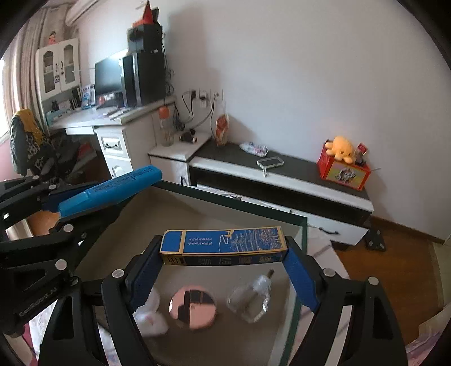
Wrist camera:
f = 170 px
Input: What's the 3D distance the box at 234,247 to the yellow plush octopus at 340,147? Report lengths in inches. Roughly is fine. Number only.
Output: 39
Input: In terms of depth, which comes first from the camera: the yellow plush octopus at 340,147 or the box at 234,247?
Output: box
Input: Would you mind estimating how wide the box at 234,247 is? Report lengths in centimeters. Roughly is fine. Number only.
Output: 2
